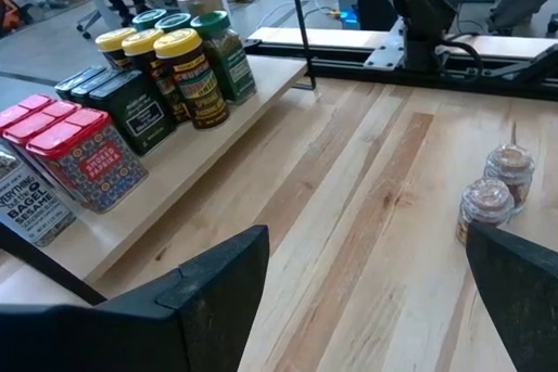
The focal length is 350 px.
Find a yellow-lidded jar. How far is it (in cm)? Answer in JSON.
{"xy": [109, 41], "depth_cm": 40.6}
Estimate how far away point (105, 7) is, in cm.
313.8
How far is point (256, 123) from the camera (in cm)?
51.2
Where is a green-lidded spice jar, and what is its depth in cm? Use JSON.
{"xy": [223, 45], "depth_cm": 41.4}
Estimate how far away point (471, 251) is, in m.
0.105
